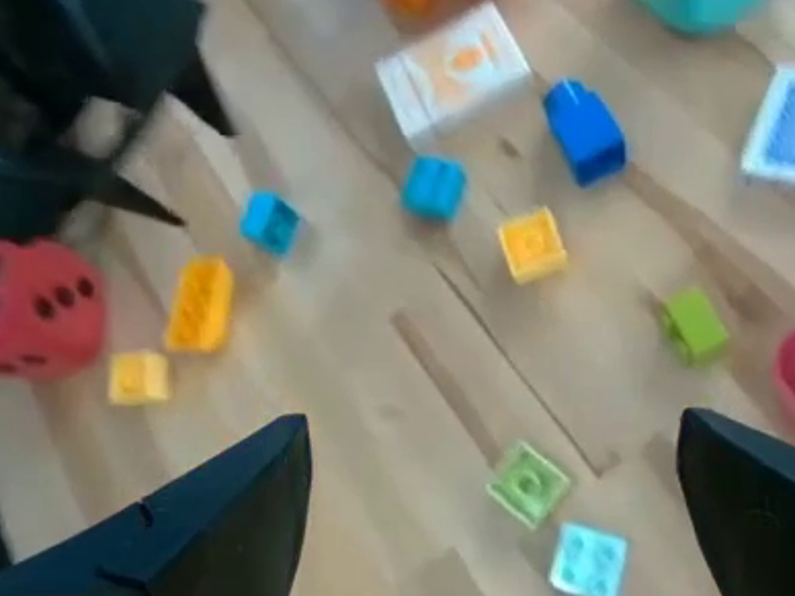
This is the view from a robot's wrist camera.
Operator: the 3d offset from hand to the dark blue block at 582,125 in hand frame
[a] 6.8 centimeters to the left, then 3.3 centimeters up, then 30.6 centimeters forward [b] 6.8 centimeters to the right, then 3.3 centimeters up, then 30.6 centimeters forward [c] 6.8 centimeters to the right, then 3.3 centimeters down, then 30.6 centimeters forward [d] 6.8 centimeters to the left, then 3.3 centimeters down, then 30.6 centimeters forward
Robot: b
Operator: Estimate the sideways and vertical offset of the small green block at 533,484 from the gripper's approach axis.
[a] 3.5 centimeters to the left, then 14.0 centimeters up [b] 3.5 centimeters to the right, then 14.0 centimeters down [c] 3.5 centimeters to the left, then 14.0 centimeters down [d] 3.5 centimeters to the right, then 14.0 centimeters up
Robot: b
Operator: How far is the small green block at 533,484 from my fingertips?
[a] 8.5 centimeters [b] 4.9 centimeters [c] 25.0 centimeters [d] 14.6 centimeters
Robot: c
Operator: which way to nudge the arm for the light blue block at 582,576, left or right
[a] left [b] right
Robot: b
